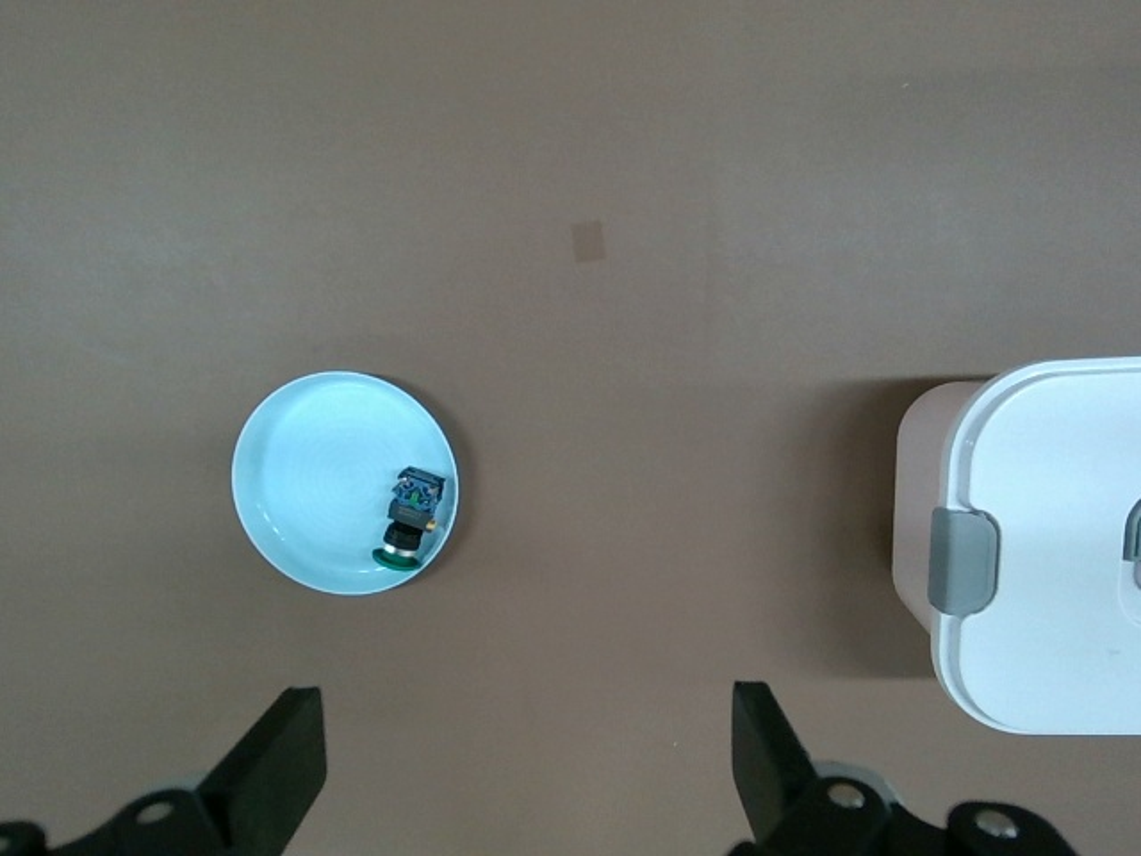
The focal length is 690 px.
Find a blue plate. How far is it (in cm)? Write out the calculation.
Location: (327, 444)
Endpoints: (232, 483), (457, 483)
Span in pixels = 457 - 232 = 225 px
Actual span ≈ 18.3 cm
Distance from the camera = focal length · actual span / span in pixels = 690 · 18.3 / 225 = 56.1 cm
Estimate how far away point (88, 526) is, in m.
0.59
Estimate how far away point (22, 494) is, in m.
0.58
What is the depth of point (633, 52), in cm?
51.5
